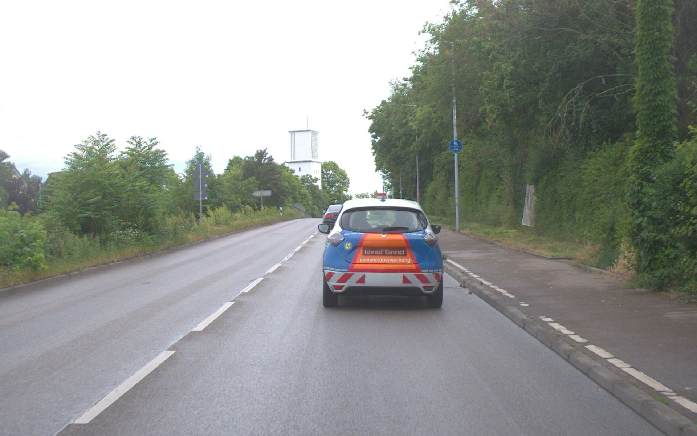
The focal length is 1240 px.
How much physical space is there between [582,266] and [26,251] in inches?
427

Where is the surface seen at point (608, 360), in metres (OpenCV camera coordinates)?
(2.39, 1.32, 11.32)

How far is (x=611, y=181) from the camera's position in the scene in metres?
30.8

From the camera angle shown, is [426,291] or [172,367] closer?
[172,367]

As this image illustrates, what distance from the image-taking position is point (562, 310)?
52.8ft

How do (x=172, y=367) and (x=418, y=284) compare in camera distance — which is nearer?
(x=172, y=367)

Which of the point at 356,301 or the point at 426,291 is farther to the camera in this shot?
the point at 356,301

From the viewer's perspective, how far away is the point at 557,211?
1581 inches

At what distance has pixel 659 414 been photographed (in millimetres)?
8566

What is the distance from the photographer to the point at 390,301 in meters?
18.8

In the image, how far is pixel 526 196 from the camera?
47.1 metres

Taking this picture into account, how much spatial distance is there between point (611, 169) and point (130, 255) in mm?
12187

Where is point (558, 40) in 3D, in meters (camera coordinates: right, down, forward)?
(6.08, -4.90, 35.53)

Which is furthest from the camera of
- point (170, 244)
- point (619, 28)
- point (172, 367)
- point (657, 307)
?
point (170, 244)

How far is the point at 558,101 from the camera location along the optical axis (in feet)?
117

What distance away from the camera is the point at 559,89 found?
35.3m

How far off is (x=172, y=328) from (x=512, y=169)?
44.3 m

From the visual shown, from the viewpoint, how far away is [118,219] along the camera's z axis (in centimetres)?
3315

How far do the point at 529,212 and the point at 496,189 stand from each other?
11.6 m

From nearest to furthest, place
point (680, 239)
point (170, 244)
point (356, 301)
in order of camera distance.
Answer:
point (680, 239)
point (356, 301)
point (170, 244)

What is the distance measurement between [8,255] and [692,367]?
14.5 metres

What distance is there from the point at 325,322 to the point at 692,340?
4.89 m

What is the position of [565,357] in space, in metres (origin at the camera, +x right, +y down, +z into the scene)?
(2.14, 1.40, 12.15)
